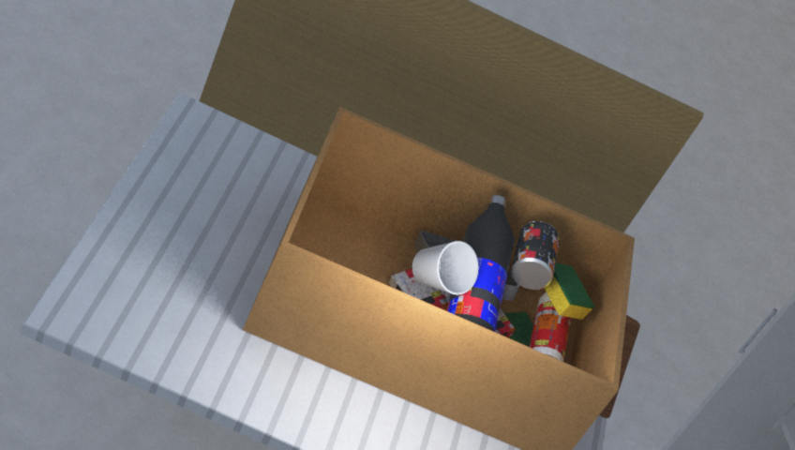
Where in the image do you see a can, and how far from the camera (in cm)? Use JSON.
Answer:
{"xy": [535, 255], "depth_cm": 236.7}

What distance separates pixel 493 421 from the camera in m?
2.315

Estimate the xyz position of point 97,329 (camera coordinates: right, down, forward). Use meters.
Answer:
(-0.488, 0.170, 2.191)

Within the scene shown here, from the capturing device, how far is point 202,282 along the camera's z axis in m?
2.346

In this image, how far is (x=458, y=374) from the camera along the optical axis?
2.261 metres

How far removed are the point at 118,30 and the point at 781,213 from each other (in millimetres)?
2322

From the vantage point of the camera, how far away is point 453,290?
7.484 feet

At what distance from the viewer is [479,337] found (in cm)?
219.9

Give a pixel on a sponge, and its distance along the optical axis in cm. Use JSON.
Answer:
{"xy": [568, 292], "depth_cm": 242.7}

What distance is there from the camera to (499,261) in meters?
2.336

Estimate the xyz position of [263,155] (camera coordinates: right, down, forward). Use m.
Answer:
(-0.261, -0.137, 2.638)

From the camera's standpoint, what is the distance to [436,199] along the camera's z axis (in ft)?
8.332

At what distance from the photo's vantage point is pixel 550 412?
2274 mm

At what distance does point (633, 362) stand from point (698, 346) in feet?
0.898

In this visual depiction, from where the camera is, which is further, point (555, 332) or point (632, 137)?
point (632, 137)

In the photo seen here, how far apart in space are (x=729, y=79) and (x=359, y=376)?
10.790 feet

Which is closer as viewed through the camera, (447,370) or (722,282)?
(447,370)

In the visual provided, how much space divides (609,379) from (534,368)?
5.20 inches

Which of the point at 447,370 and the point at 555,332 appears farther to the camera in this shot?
the point at 555,332
